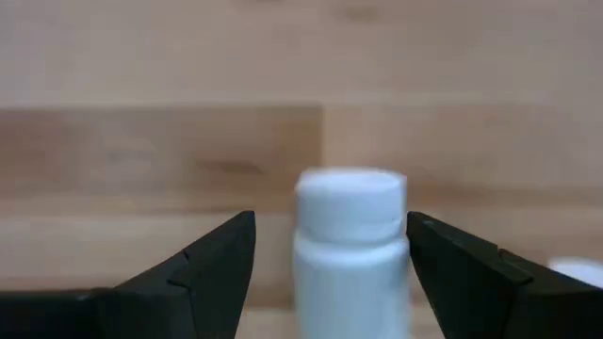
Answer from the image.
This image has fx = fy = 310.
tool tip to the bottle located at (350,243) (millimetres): 11
